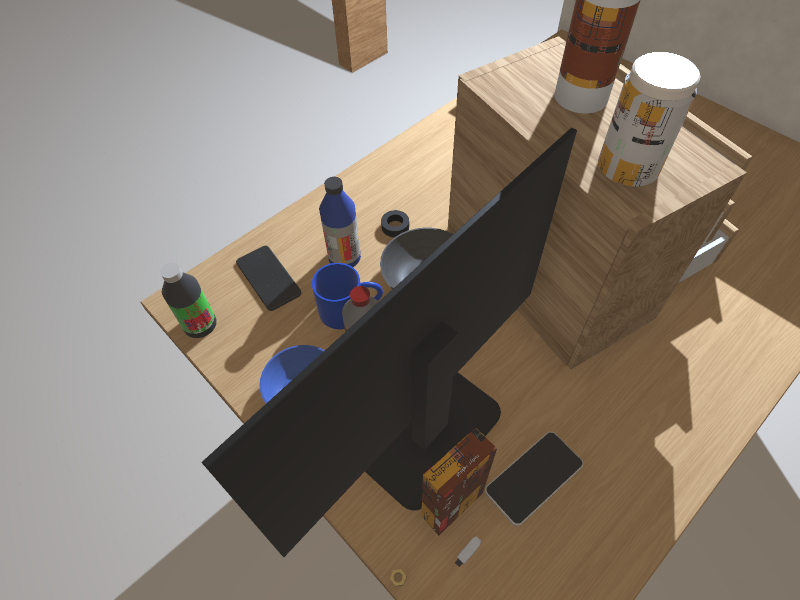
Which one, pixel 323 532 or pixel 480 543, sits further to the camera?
pixel 323 532

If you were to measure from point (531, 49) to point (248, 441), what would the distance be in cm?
73.8

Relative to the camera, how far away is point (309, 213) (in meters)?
1.18

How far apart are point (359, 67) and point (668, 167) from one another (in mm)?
2503

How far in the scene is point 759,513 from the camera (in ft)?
5.56

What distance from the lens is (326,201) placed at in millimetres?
978

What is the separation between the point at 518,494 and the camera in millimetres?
844

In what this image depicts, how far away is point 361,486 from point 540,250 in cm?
43.8

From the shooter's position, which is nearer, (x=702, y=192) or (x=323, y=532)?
(x=702, y=192)

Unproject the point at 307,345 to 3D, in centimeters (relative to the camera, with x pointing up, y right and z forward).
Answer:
(-7.5, -15.3, 96.2)

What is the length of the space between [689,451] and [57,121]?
9.895 feet

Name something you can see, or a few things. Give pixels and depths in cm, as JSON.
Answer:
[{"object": "jar", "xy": [648, 118], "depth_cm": 64.6}, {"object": "bottle", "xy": [187, 301], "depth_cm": 93.4}]

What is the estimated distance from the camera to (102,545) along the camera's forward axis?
167.8cm

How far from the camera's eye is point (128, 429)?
1.88 m

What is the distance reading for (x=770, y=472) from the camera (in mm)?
1762

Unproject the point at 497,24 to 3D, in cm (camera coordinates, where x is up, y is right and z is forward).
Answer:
(150.9, 53.4, 319.5)

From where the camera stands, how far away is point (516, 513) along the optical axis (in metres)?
0.83

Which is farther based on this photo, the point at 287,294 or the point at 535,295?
the point at 287,294
